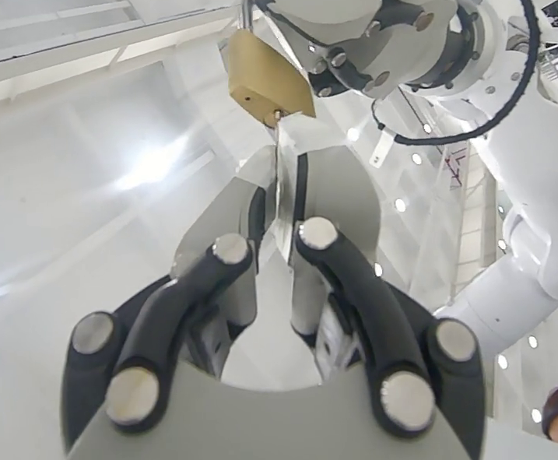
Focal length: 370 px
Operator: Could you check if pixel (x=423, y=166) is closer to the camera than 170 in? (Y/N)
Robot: N
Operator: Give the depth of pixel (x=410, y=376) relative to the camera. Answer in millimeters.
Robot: About 71 mm
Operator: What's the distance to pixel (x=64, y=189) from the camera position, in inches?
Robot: About 130.1 in
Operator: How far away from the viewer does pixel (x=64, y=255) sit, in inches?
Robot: About 128.3 in
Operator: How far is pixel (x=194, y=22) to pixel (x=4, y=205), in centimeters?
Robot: About 256.1 cm
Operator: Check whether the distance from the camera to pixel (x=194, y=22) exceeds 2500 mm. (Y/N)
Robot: Y
